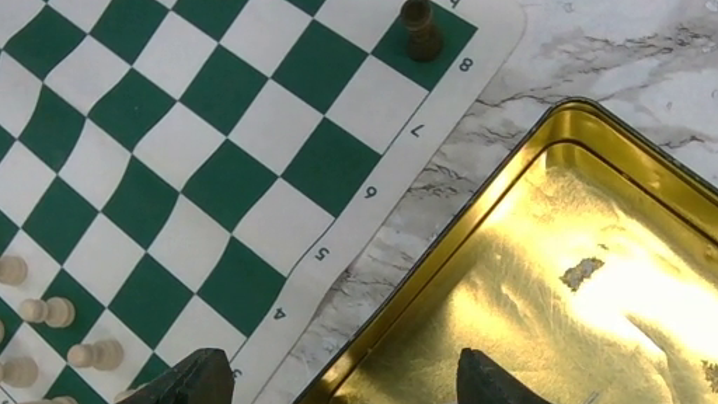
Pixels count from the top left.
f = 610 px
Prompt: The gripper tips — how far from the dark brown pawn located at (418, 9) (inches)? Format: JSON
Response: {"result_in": 7.0}

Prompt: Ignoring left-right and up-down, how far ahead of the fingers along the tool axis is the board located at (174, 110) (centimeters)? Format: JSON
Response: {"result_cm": 19.5}

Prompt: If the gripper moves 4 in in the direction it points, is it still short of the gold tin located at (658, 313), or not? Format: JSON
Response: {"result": false}

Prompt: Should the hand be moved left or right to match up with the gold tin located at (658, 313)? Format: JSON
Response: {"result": "right"}

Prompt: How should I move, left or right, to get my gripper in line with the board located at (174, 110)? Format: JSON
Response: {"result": "left"}

